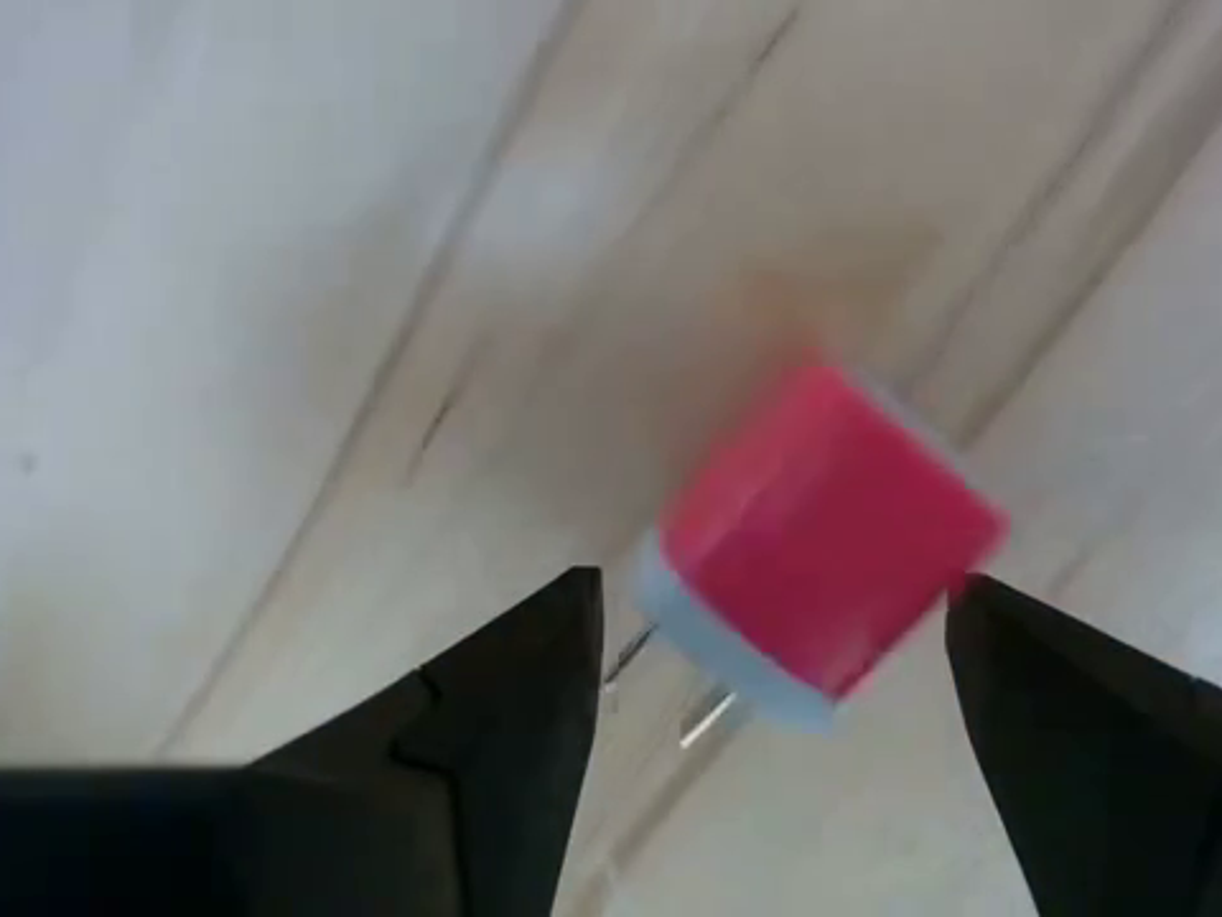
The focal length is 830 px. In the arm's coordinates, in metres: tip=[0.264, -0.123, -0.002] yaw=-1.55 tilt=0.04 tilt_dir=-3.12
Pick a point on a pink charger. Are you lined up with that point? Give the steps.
Pink charger: at (828, 526)
Where the gripper would land: (779, 603)
Gap right in the image ~ 0.004 m
Gap up in the image ~ 0.017 m
Image right, in the arm's axes = (cos(yaw), sin(yaw)) = (cos(-1.55), sin(-1.55)) = (0.021, -1.000)
Image up, in the arm's axes = (-sin(yaw), cos(yaw)) = (1.000, 0.021)
Move = gap right * image right + gap up * image up = 0.004 * (0.021, -1.000) + 0.017 * (1.000, 0.021) = (0.017, -0.004) m
New position = tip + move = (0.264, -0.123) + (0.017, -0.004) = (0.281, -0.127) m
Distance to move = sqrt(0.017**2 + (-0.004)**2) = 0.017 m
Lined up (within 0.02 m)? 0.017 < 0.02, so yes
